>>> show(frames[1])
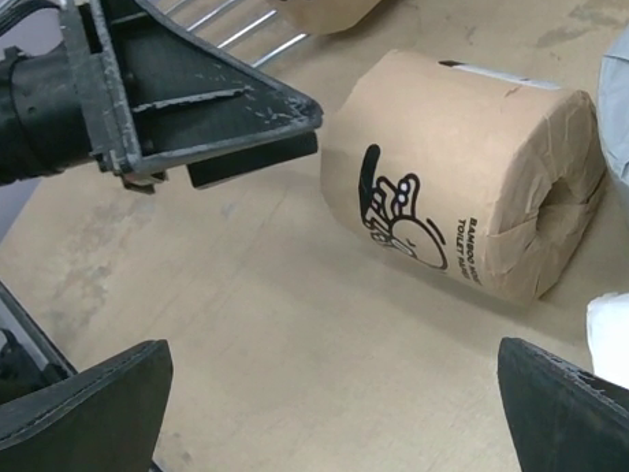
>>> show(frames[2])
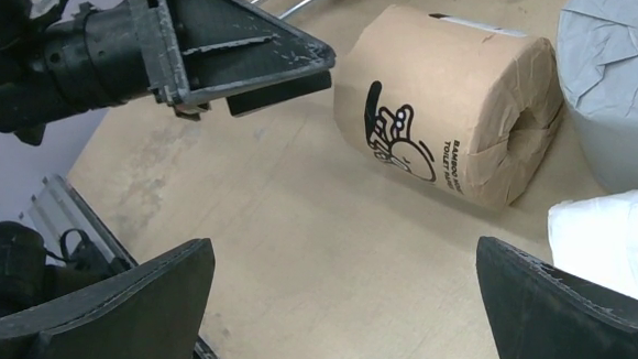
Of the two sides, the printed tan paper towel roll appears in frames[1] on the right.
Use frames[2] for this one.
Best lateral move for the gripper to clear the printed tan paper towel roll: left.
